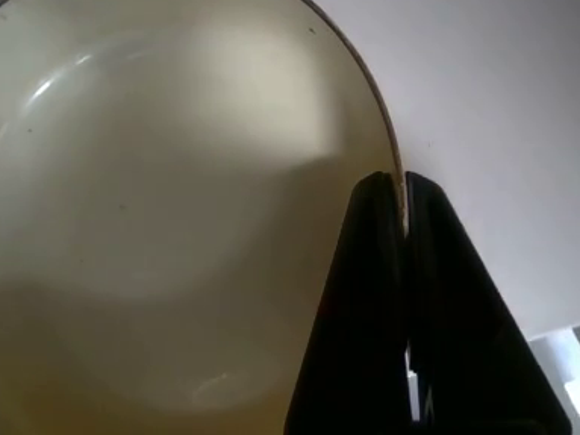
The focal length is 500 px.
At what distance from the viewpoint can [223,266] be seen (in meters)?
0.18

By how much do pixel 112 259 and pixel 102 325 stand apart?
24 millimetres

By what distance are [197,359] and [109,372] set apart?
0.104 ft

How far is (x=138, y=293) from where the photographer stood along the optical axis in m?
0.19

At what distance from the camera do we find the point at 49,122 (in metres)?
0.19

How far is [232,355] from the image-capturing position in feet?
0.60

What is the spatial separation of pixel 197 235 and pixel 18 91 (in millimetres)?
80

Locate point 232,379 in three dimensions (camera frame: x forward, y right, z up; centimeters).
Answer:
(18.2, -2.0, -5.7)

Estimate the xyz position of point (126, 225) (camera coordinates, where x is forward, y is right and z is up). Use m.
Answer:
(0.194, -0.060, -0.003)

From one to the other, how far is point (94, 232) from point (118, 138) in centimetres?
3.6

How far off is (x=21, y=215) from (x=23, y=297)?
2.9 centimetres

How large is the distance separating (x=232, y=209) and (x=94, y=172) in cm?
5.6

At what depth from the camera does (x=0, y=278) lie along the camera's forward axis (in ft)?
0.62

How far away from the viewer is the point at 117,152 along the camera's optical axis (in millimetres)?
193

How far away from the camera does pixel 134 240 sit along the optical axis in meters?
0.19

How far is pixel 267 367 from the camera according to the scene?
0.586 feet

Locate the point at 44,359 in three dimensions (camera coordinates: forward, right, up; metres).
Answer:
(0.187, -0.085, -0.050)

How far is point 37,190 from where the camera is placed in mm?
196
